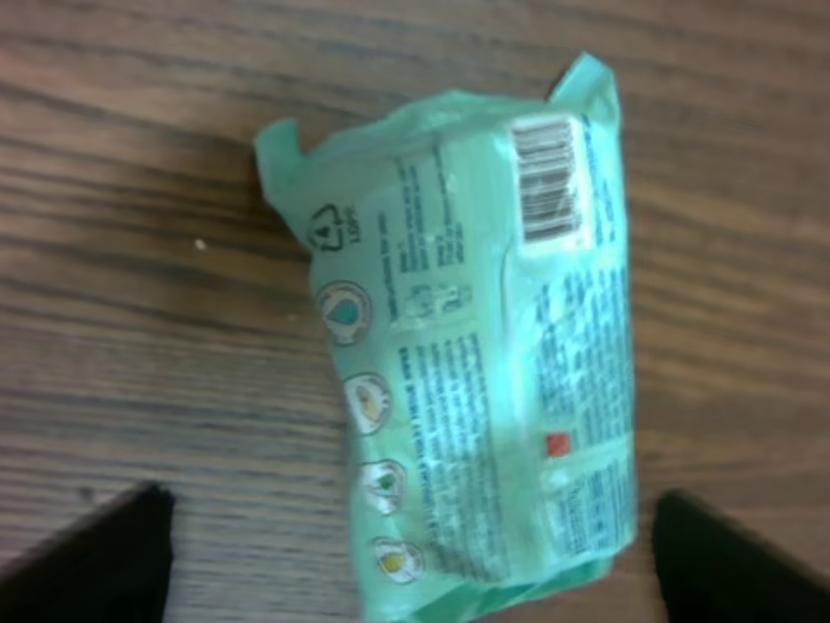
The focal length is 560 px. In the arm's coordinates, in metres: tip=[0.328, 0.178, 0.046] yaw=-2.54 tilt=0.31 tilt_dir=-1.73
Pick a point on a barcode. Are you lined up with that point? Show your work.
Barcode: at (545, 141)
Where the gripper would land: (402, 451)
Gap right in the picture ≈ 0.031 m
Gap up in the picture ≈ 0.064 m
Picture right, in the arm's axes = (cos(yaw), sin(yaw)) = (cos(-2.54), sin(-2.54)) = (-0.824, -0.566)
Picture up, in the arm's axes = (-sin(yaw), cos(yaw)) = (0.566, -0.824)
Move = gap right · picture right + gap up · picture up = 0.031 · (-0.824, -0.566) + 0.064 · (0.566, -0.824) = (0.011, -0.070) m
Goal = tip + move = (0.328, 0.178) + (0.011, -0.070) = (0.339, 0.108) m
Length of the move = √(0.011² + (-0.070)²) = 0.071 m
Lined up (within 0.02 m)? 0.071 ≥ 0.02, so no
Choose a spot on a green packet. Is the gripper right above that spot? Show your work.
Green packet: at (450, 206)
Where the gripper would land: (402, 451)
Gap right in the picture ≈ 0.011 m
Gap up in the picture ≈ 0.051 m
Picture right, in the arm's axes = (cos(yaw), sin(yaw)) = (cos(-2.54), sin(-2.54)) = (-0.824, -0.566)
Picture up, in the arm's axes = (-sin(yaw), cos(yaw)) = (0.566, -0.824)
Move = gap right · picture right + gap up · picture up = 0.011 · (-0.824, -0.566) + 0.051 · (0.566, -0.824) = (0.020, -0.048) m
Goal = tip + move = (0.328, 0.178) + (0.020, -0.048) = (0.348, 0.130) m
Length of the move = √(0.020² + (-0.048)²) = 0.052 m
Lined up (within 0.02 m)? 0.052 ≥ 0.02, so no
